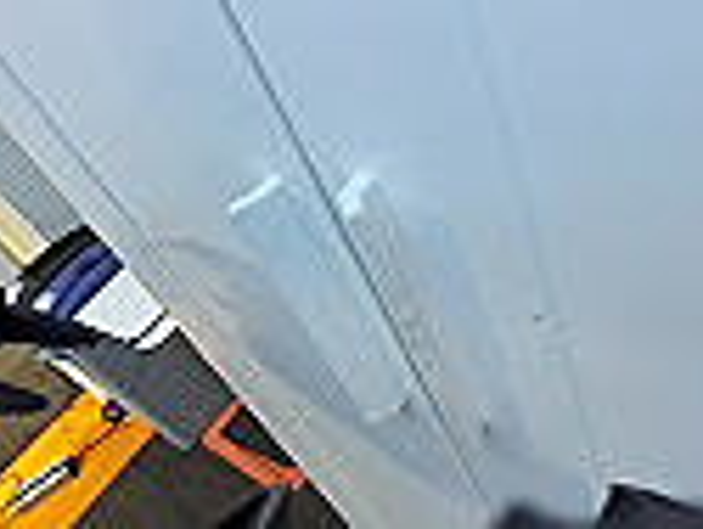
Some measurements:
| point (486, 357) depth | 0.27 meters |
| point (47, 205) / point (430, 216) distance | 1.86 meters |
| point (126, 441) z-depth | 1.78 meters |
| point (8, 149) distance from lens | 1.63 meters |
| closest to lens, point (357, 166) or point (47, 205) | point (357, 166) |
